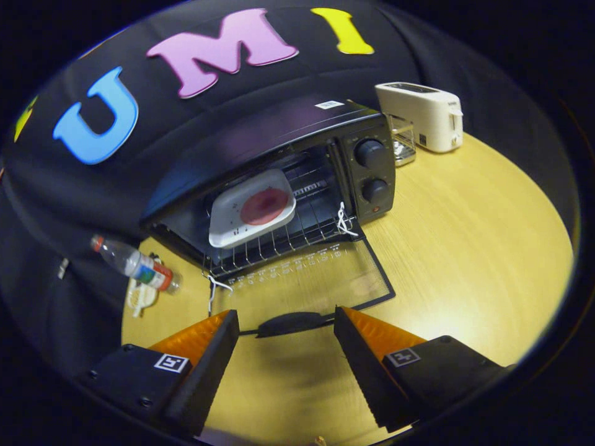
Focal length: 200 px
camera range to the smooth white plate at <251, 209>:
30 cm.
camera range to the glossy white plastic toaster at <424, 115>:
30 cm.
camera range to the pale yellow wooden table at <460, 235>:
24 cm.
